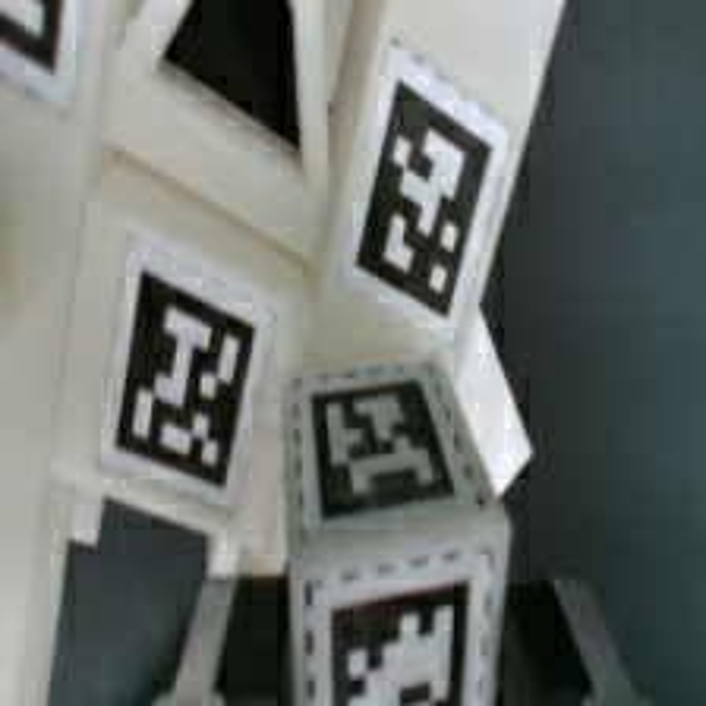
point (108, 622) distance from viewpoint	0.221 m
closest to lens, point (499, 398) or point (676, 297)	point (499, 398)
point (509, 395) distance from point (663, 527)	0.127 m
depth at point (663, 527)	0.259 m
